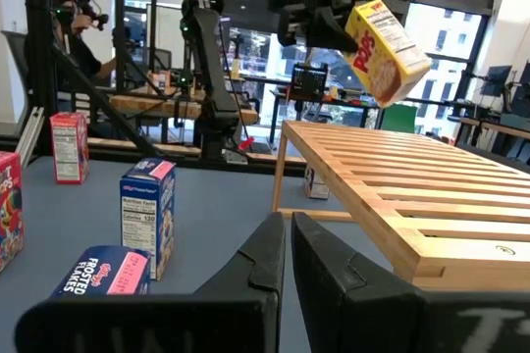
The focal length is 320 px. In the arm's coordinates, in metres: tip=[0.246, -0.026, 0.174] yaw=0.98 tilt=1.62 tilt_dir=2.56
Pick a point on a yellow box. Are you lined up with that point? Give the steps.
Yellow box: at (386, 51)
Spot straight below the gripper: (279, 293)
Error right in the image ≈ 0.129 m
Error up in the image ≈ 0.319 m
Image right, in the arm's axes = (cos(yaw), sin(yaw)) = (cos(0.98), sin(0.98)) = (0.557, 0.830)
Image up, in the arm's axes = (-sin(yaw), cos(yaw)) = (-0.830, 0.557)
Move = error right · image right + error up · image up = 0.129 · (0.557, 0.830) + 0.319 · (-0.830, 0.557) = (-0.193, 0.285) m
Goal = tip + move = (0.246, -0.026) + (-0.193, 0.285) = (0.053, 0.259) m
Distance to move = √((-0.193)² + 0.285²) = 0.344 m
Lined up (within 0.02 m)? 0.344 ≥ 0.02, so no
